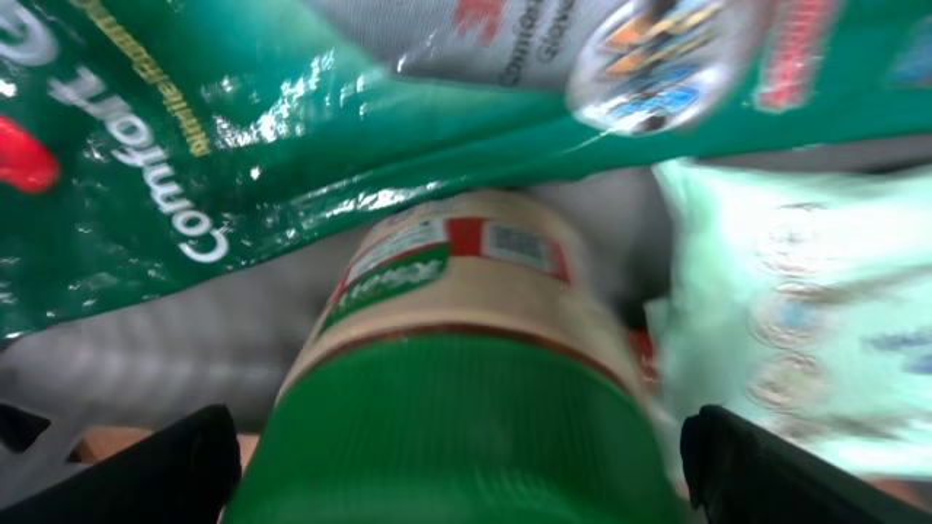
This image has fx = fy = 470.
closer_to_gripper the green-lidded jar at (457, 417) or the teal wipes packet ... The green-lidded jar.
